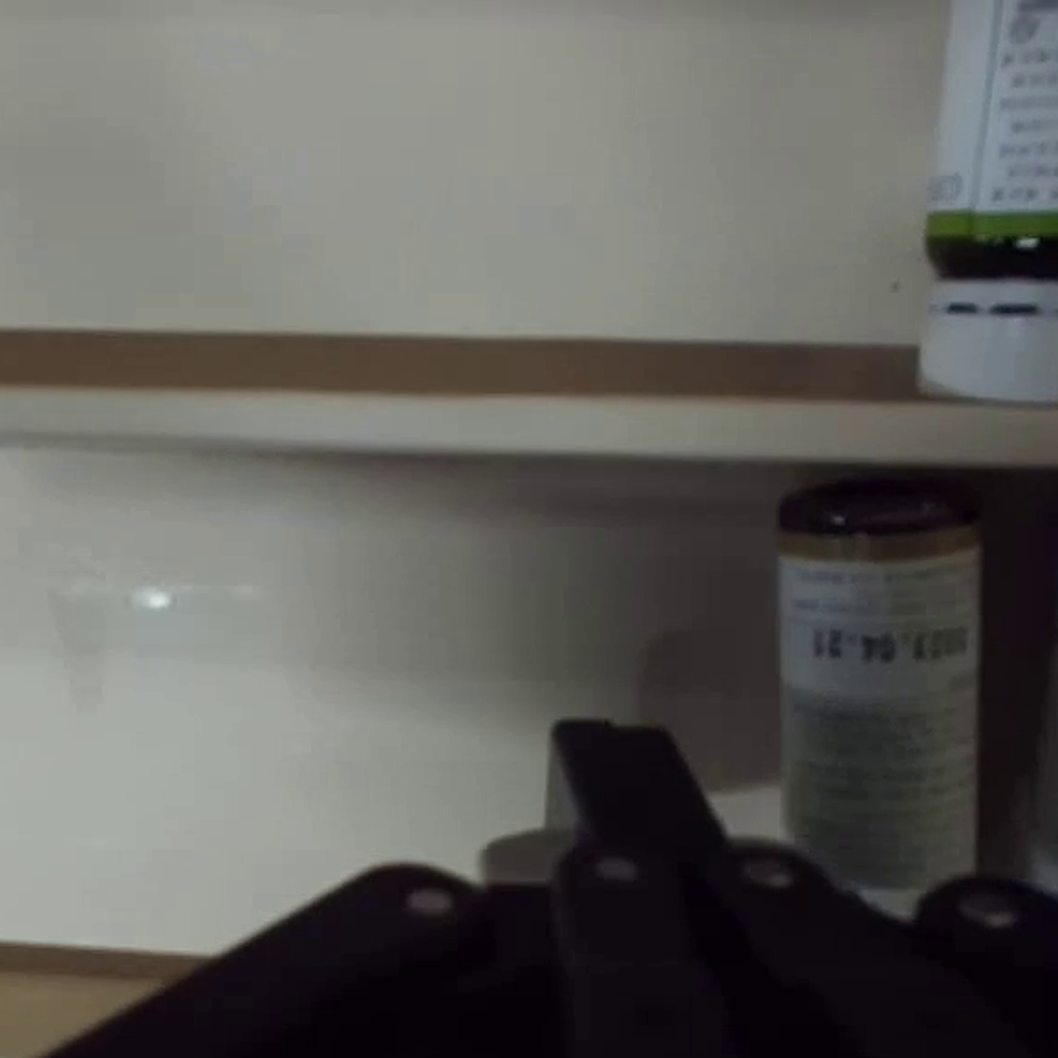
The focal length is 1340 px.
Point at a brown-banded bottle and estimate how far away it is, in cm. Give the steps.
Location: (879, 705)
Endpoints: (781, 688), (978, 685)
Apparent span = sqrt((978 - 781)**2 + (688 - 685)**2) = 197 px
Actual span ~ 2.4 cm
Distance = focal length * actual span / apparent span = 1340 * 2.4 / 197 = 16.3 cm
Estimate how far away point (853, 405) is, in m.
0.161
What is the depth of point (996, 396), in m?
0.158
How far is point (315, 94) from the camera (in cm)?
17.2
